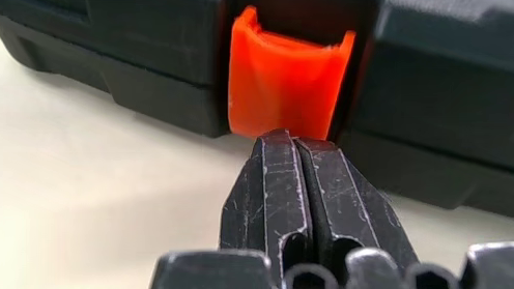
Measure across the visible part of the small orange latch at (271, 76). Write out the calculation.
Actual span ≈ 2.6 cm
Endpoints: (230, 66), (338, 93)
Span in the image = √((338 - 230)² + (93 - 66)²) = 111 px
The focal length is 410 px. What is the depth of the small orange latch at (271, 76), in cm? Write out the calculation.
Depth = focal length × actual span / span in the image = 410 × 2.6 / 111 = 9.6 cm
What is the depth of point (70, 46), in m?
0.123
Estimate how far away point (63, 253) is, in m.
0.106
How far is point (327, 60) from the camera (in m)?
0.088
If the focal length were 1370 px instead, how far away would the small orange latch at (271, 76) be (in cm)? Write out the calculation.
Depth = focal length × actual span / span in the image = 1370 × 2.6 / 111 = 32.1 cm
